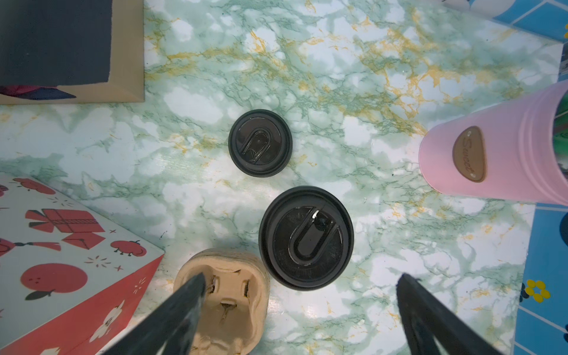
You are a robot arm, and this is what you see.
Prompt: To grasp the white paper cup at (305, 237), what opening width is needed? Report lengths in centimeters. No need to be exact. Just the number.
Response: 9

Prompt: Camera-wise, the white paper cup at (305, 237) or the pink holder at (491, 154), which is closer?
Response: white paper cup

